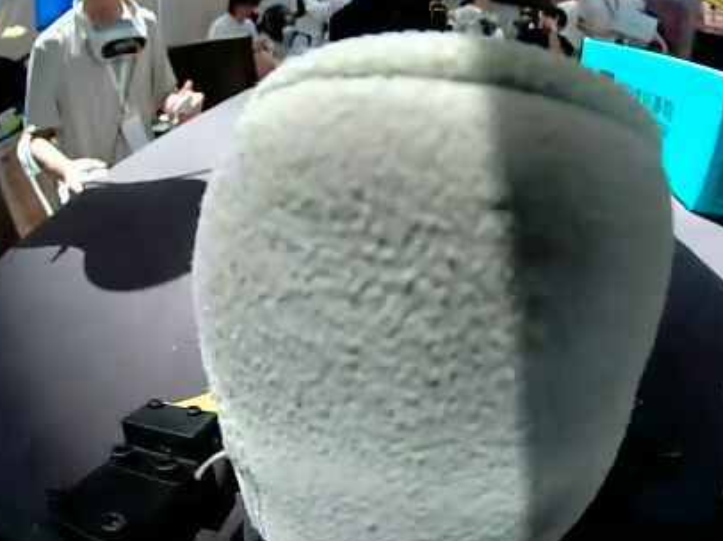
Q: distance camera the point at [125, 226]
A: 25.8 centimetres
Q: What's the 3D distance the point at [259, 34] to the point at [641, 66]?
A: 295.6 centimetres
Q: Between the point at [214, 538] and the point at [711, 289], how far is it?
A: 30.0 centimetres
